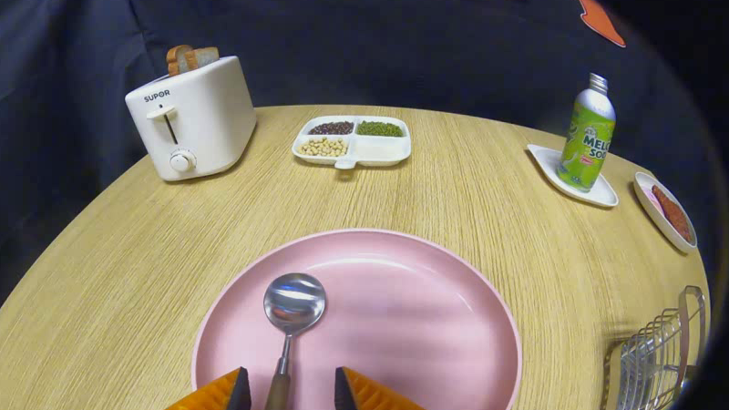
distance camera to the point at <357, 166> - 39.4 cm
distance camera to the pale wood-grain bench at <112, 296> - 20.3 cm
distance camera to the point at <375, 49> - 60.3 cm
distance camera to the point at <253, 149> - 44.9 cm
